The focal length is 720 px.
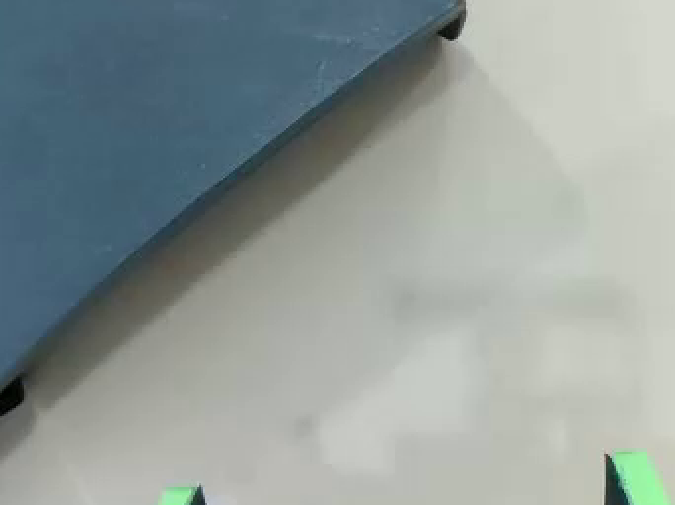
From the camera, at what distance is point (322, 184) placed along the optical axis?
26.1 cm

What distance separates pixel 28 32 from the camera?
0.685 feet

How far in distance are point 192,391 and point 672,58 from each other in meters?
0.217

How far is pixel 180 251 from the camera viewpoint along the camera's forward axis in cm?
27.0

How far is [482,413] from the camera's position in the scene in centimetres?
23.5

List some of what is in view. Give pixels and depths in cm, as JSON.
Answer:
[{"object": "stand", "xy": [62, 60], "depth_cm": 20.8}]

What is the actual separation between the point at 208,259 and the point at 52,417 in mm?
95

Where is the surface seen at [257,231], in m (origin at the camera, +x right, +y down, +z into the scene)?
(-0.030, -0.008, 0.264)

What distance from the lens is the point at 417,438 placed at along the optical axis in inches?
9.42

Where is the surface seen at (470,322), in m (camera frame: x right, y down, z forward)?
(0.045, 0.024, 0.241)

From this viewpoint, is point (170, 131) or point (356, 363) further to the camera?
point (356, 363)

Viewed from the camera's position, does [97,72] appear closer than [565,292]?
Yes

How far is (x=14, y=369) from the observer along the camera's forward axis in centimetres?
21.5

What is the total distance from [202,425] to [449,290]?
0.104m

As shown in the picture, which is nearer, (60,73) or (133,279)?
(60,73)

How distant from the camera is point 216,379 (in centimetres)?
26.0

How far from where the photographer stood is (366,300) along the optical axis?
25.1cm

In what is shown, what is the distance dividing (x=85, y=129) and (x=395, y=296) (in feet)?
0.387
